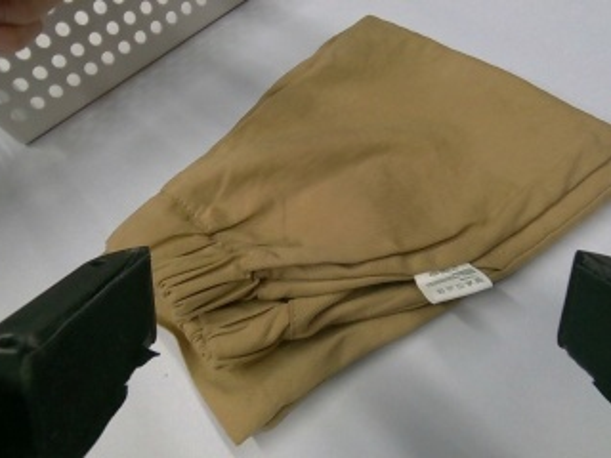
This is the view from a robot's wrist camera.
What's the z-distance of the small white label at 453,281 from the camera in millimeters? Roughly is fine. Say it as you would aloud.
one hundred sixty-four millimetres

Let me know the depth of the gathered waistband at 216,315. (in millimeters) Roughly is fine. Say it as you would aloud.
one hundred seventy-three millimetres

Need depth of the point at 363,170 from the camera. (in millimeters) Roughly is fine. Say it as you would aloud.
two hundred seven millimetres

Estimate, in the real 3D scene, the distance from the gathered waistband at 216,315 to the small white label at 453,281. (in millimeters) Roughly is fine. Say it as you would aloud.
ninety-seven millimetres

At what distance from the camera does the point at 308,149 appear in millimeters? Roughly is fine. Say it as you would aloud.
two hundred thirteen millimetres

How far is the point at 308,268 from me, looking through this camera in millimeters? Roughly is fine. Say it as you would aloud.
one hundred seventy-one millimetres

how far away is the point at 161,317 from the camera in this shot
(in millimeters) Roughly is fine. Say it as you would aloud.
one hundred ninety-four millimetres

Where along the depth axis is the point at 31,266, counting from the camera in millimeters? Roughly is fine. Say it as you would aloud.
two hundred forty-five millimetres

